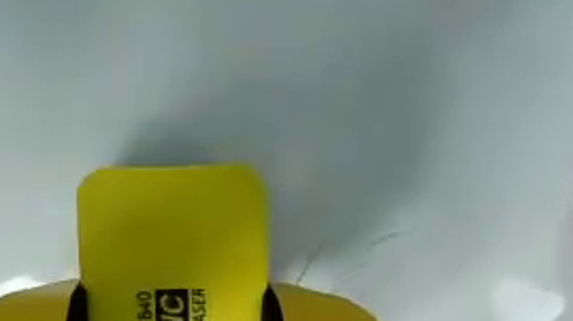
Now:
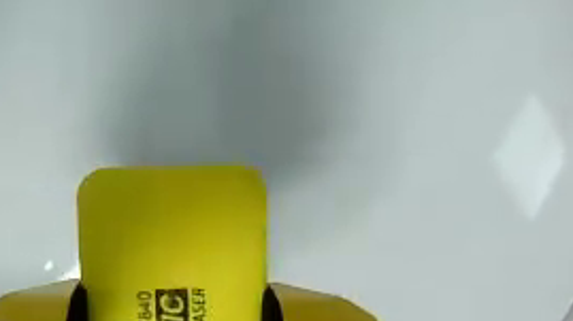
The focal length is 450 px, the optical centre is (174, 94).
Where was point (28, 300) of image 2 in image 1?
on the gripper
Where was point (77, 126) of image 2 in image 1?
out of view
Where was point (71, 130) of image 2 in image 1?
out of view
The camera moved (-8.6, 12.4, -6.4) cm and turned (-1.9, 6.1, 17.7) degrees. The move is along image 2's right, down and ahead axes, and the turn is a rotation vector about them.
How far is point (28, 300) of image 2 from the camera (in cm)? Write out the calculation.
Same point in image 1: it moves with the camera, so can't triangulate
Depth by eye ≈ 8.6 cm
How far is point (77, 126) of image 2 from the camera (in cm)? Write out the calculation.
Same point in image 1: out of view, so can't triangulate
Depth by eye ≈ 18.7 cm
